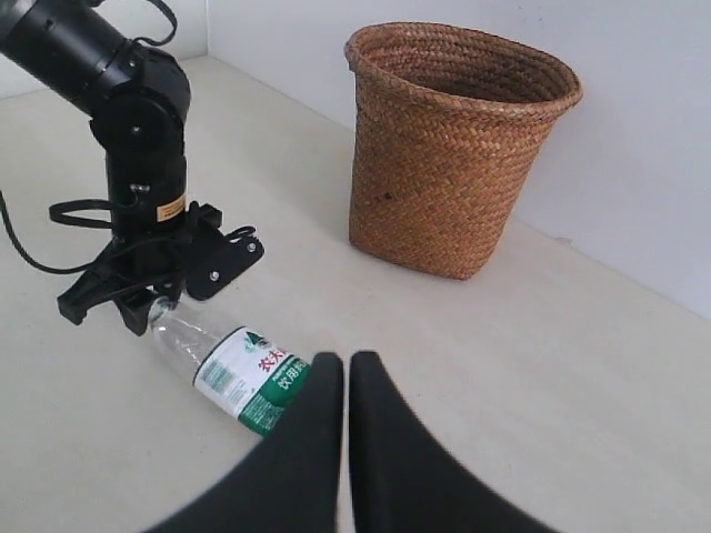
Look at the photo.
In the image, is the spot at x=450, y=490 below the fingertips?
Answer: yes
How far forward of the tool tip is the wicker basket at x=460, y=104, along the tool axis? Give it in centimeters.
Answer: 41.4
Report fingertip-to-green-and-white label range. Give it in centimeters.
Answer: 34.7
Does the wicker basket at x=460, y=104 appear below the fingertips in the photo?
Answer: no
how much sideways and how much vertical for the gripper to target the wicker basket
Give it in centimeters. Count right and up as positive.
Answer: [10.3, 1.6]
